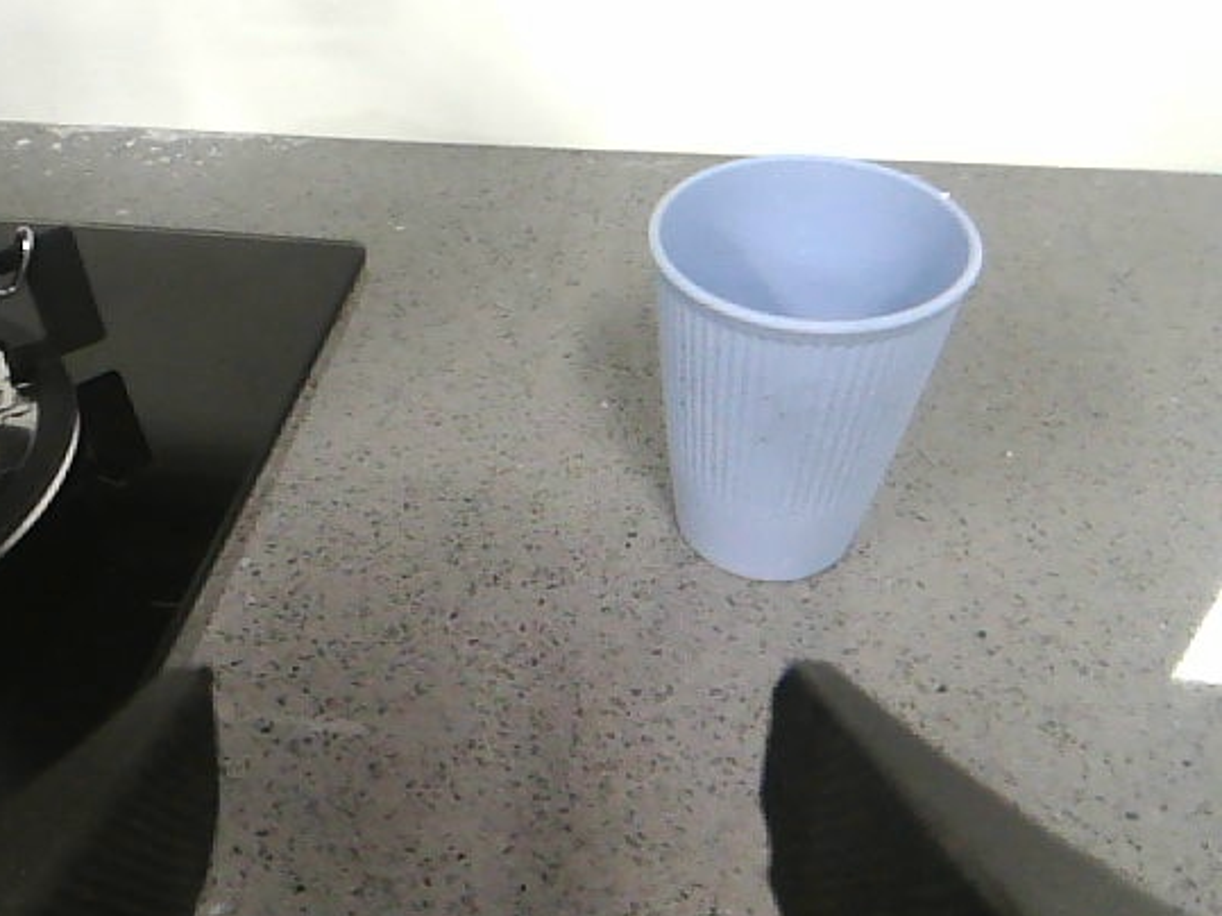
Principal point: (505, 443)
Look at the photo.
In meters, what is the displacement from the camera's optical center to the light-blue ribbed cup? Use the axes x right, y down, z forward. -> 0.087, -0.046, 0.306
